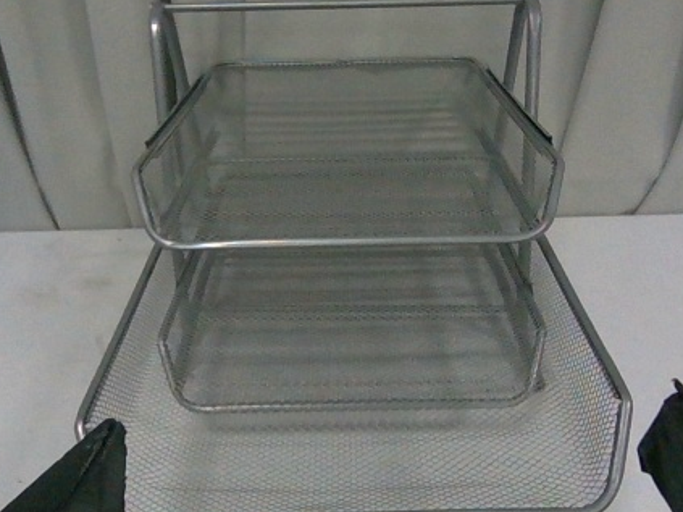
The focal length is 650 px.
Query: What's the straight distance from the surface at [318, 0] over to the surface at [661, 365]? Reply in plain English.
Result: About 43.0 cm.
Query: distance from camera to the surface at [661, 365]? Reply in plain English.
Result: It's roughly 52.0 cm from the lens.
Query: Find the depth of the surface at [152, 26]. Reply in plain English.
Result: I'd say 54.9 cm.
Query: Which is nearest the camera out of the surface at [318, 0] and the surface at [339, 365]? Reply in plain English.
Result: Going with the surface at [339, 365].
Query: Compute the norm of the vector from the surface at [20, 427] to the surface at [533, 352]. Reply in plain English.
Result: Estimated: 36.6 cm.
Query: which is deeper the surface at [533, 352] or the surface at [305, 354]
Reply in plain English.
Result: The surface at [305, 354].
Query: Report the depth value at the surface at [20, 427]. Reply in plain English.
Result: Close to 45.3 cm.
